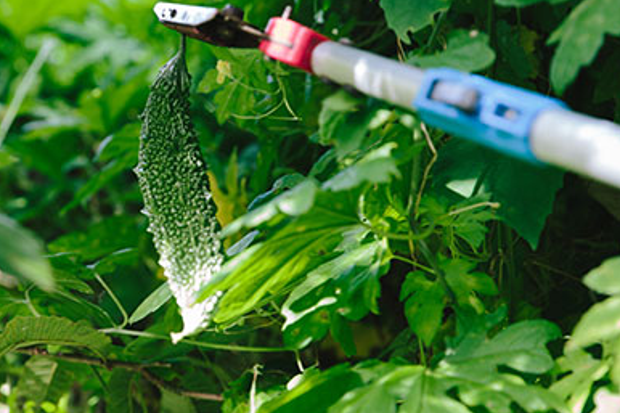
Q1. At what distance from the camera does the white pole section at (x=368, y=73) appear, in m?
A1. 0.746 m

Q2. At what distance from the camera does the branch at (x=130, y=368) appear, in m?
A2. 1.049 m

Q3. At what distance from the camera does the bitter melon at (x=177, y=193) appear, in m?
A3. 0.868 m

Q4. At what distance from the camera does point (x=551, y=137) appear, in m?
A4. 0.676 m

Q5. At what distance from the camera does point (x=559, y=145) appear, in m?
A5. 0.674 m

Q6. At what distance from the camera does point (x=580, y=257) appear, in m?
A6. 0.972 m

